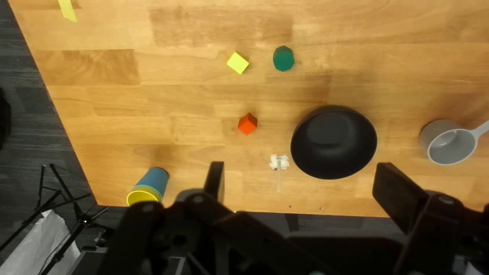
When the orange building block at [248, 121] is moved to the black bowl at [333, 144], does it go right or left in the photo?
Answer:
right
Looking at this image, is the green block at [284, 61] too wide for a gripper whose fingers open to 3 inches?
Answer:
no
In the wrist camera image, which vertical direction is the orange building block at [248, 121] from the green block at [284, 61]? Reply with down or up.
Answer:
down
